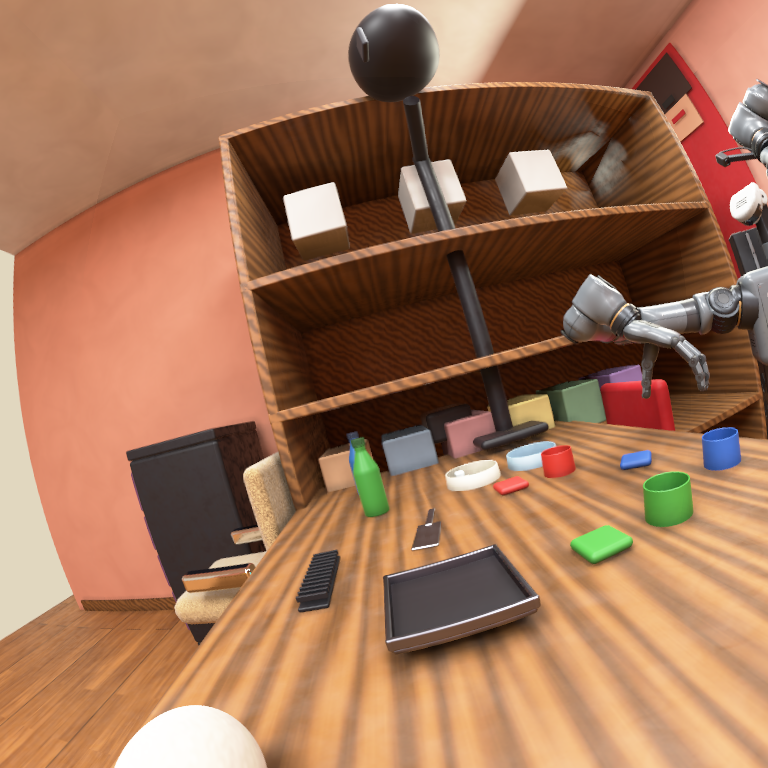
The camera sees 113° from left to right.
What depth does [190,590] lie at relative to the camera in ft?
3.095

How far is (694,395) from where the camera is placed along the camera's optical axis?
172.2 centimetres

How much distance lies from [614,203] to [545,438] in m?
1.767

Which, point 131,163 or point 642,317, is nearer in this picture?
point 642,317

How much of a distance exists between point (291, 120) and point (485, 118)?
90.4cm

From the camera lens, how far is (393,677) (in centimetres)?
32.5

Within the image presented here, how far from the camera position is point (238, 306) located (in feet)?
7.146

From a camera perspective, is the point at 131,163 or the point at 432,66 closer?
the point at 432,66

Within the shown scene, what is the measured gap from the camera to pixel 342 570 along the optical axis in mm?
648

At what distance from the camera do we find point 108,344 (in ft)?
7.066

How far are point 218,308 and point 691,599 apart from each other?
240.9 centimetres

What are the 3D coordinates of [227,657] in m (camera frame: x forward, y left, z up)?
(0.402, 0.208, -0.364)

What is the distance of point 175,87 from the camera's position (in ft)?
5.005

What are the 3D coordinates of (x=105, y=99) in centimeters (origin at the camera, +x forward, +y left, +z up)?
(135.5, 153.7, 157.1)

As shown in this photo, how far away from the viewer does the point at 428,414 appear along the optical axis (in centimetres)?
145.9

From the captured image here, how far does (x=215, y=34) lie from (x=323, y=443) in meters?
2.216

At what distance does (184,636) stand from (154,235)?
2.519 metres

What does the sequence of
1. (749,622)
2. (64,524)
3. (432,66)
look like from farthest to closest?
(64,524) → (432,66) → (749,622)

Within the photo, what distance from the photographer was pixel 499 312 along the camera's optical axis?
2.133 metres

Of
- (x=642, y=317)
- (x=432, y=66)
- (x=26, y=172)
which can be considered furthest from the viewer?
(x=26, y=172)

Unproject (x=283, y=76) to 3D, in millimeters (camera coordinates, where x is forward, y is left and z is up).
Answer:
(1750, 592, 1810)

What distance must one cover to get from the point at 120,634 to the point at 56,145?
305.6 centimetres

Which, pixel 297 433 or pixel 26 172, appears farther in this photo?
pixel 26 172
